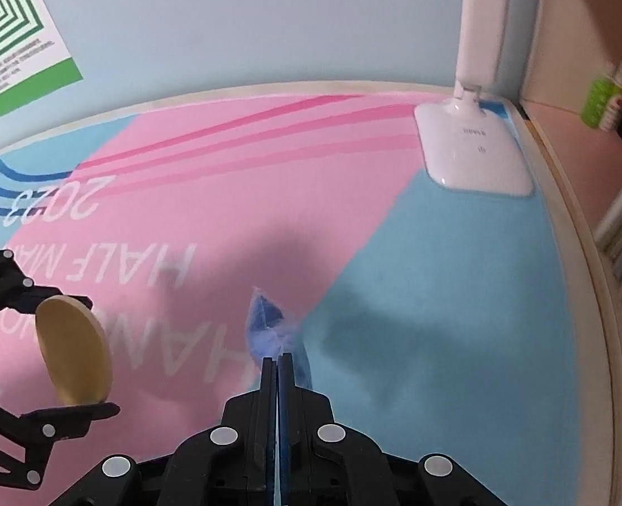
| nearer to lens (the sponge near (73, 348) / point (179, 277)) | The sponge near (73, 348) |
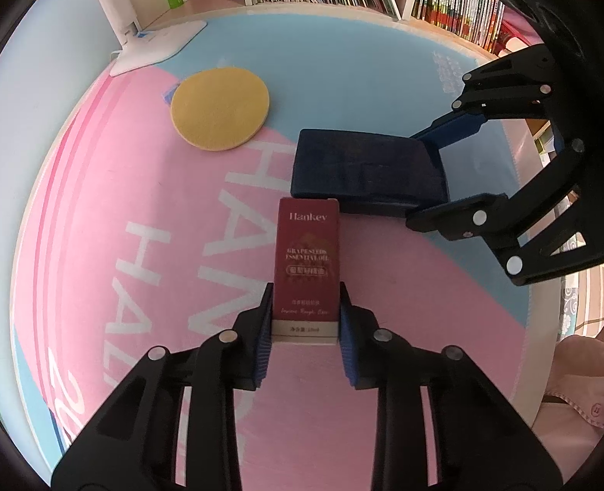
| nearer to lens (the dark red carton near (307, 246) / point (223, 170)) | The dark red carton near (307, 246) |
